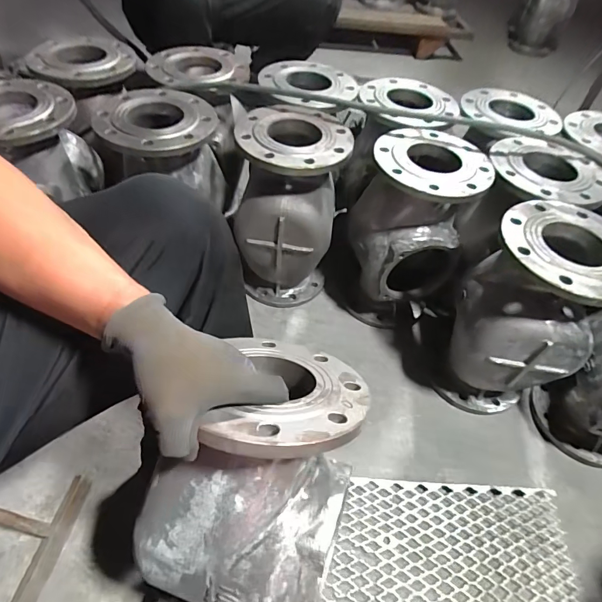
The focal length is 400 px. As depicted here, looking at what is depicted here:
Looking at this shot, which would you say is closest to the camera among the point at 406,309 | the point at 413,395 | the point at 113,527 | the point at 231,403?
the point at 231,403

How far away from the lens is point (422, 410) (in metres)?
0.814

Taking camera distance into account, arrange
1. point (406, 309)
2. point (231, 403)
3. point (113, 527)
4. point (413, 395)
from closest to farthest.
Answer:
point (231, 403) < point (113, 527) < point (413, 395) < point (406, 309)

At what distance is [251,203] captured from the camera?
29.88 inches

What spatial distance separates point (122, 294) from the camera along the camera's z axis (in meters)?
0.317

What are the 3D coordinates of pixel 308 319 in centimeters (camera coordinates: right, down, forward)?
(1.6, 4.8, 94.5)

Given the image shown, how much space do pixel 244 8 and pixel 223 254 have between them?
3.779 feet

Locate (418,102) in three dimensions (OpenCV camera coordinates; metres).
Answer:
(0.251, -0.421, 0.901)

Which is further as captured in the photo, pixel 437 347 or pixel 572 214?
pixel 437 347

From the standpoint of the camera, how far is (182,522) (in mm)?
381

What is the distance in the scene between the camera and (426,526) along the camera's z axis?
661 mm

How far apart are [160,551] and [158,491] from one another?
6.0cm

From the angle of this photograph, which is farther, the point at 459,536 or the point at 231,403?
the point at 459,536

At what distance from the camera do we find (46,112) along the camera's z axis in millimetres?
703

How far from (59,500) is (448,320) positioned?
34.44 inches

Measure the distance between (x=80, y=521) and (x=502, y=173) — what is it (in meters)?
0.928

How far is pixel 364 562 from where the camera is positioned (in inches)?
24.39

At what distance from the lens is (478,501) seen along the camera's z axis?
2.266ft

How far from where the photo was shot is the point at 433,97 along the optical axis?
899 mm

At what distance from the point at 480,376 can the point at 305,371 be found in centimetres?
44.1

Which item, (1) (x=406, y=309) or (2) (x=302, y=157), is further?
(1) (x=406, y=309)

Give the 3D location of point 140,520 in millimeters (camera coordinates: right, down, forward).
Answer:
(-167, 229, 399)

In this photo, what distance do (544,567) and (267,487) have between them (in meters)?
0.578
